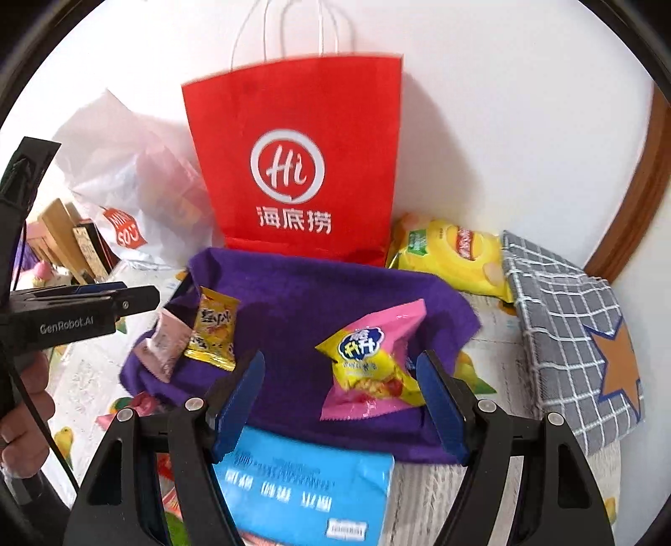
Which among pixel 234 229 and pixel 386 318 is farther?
pixel 234 229

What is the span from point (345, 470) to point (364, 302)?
19.8cm

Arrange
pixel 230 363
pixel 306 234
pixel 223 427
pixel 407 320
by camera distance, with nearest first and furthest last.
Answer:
pixel 223 427 → pixel 407 320 → pixel 230 363 → pixel 306 234

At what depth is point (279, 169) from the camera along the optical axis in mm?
243

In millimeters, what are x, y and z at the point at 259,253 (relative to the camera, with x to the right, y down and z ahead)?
(-107, -43, 327)

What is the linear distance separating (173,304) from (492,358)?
39.0 centimetres

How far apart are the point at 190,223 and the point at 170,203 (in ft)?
0.14

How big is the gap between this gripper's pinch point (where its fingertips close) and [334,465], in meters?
0.09

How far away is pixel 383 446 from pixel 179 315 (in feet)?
0.89

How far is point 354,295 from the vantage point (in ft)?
1.04

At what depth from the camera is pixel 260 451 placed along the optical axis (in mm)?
151

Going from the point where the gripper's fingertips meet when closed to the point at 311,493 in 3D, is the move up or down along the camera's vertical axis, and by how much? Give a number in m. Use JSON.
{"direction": "down", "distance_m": 0.102}

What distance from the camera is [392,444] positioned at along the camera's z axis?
175mm

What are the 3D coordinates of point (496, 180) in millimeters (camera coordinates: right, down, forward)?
(225, -152, 303)

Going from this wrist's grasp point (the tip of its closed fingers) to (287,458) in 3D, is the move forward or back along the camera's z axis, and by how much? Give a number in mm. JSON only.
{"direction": "forward", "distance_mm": 19}

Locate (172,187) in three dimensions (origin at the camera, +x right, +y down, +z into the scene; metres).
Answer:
(-0.231, -0.135, 0.280)

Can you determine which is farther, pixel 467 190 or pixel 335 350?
pixel 467 190

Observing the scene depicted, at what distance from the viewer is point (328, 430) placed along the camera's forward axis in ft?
0.69

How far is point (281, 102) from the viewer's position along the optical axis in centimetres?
18.8

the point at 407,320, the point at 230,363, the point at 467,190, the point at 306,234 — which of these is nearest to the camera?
the point at 407,320

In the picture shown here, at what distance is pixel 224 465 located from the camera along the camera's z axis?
0.14 metres

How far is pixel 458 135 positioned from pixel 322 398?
0.35 m

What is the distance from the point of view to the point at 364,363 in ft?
0.60

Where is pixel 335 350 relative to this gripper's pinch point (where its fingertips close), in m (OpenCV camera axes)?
(-0.006, 0.016, 0.078)

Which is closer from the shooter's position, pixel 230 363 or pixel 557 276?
pixel 230 363

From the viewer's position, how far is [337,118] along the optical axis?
0.634ft

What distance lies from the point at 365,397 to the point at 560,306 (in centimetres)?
32.3
